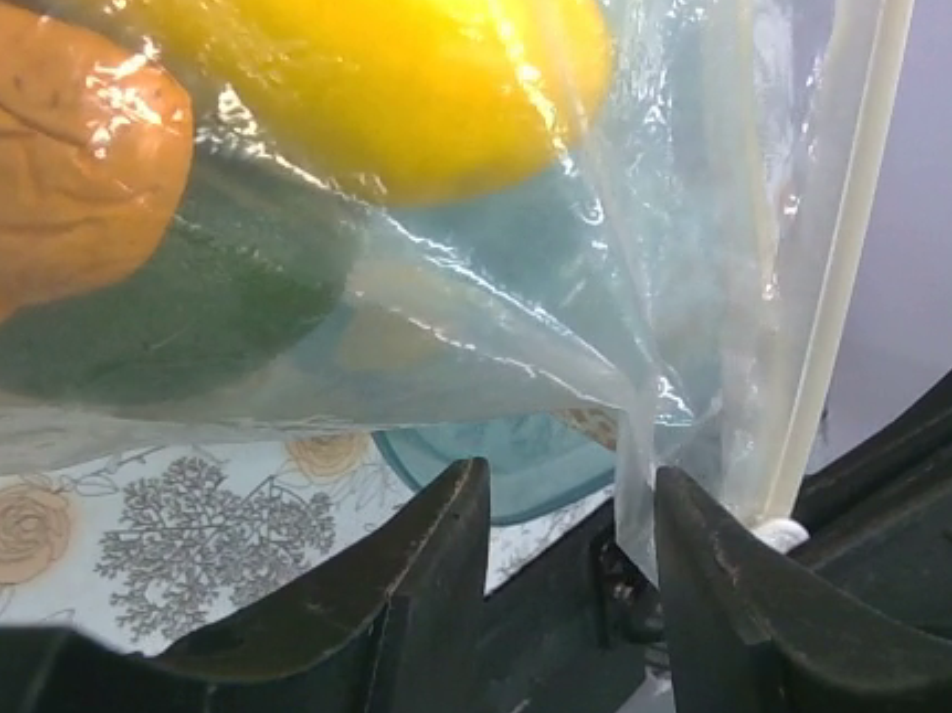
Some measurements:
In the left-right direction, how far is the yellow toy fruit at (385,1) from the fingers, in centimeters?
That's 2.5 centimetres left.
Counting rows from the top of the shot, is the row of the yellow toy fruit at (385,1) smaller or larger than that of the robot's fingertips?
The row number is smaller for the yellow toy fruit at (385,1).
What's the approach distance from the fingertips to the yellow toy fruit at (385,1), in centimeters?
About 3.3 centimetres along the axis.
